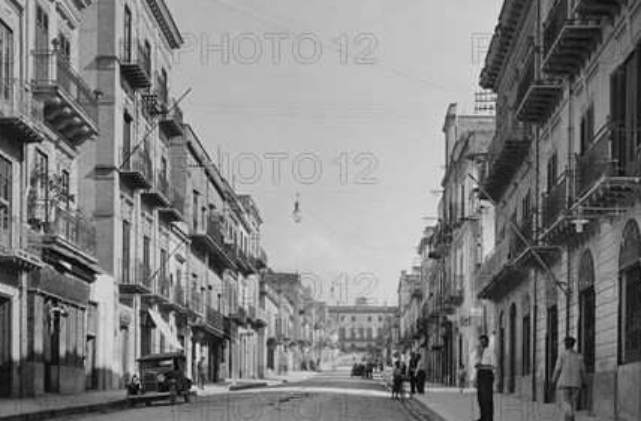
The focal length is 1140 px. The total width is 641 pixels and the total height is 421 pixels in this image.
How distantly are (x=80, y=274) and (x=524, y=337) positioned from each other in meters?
12.9

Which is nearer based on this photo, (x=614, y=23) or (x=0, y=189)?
(x=614, y=23)

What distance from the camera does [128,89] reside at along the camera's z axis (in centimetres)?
3947

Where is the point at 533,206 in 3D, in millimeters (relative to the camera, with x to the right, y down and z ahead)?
(5389, -113, 28757)

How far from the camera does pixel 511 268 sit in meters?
30.9

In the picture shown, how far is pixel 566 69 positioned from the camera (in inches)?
923

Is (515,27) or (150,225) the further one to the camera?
(150,225)

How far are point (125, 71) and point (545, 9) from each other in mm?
16417

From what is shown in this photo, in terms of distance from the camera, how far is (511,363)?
35311 mm

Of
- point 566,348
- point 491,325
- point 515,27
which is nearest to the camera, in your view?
point 566,348

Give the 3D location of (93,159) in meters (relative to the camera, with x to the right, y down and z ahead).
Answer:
(-7.41, -1.66, 37.17)

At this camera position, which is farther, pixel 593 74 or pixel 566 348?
pixel 593 74

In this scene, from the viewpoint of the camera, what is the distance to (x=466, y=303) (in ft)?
163

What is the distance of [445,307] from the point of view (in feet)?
180

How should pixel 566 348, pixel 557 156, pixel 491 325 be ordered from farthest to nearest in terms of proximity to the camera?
pixel 491 325
pixel 557 156
pixel 566 348

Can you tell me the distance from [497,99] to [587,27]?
18.9 meters

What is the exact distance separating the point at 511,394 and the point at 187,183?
2245cm

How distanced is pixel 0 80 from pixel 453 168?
3115 cm

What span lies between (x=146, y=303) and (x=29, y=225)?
46.2ft

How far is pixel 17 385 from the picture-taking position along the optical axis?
2724 centimetres

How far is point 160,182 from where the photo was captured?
146ft

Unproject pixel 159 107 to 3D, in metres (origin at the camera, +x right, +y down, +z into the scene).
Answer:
(-6.23, -4.00, 44.01)

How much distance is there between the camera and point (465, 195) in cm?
5085
